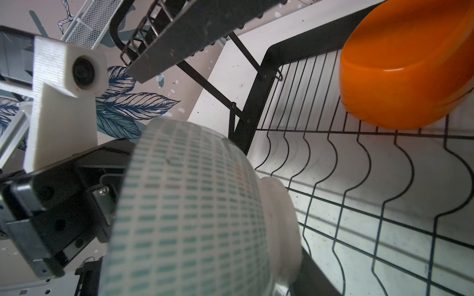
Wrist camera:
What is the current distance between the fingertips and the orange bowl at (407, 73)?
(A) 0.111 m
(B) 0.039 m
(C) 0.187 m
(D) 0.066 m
(C) 0.187 m
